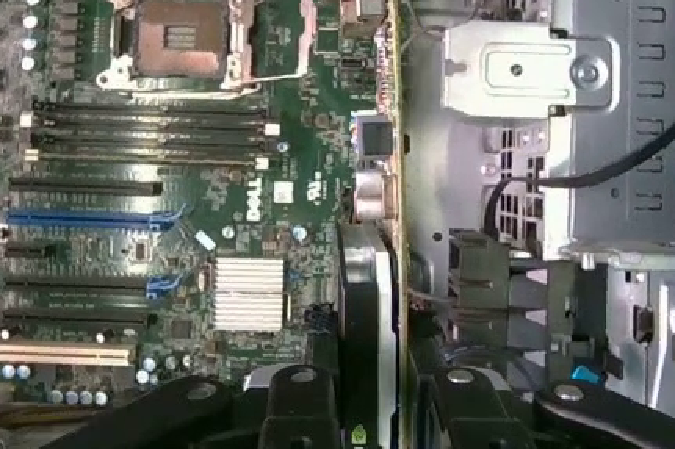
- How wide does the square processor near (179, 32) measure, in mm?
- 57 mm or so.
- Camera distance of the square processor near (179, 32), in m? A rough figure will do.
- It's roughly 0.39 m from the lens.
